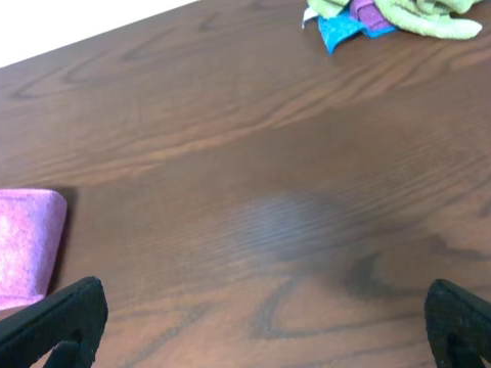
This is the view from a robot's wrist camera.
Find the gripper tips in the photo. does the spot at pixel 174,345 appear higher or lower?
lower
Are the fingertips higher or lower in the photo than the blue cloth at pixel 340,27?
lower
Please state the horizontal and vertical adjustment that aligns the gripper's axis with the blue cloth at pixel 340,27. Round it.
0.10 metres right and 0.08 metres up
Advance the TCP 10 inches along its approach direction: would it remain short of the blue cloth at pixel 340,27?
yes
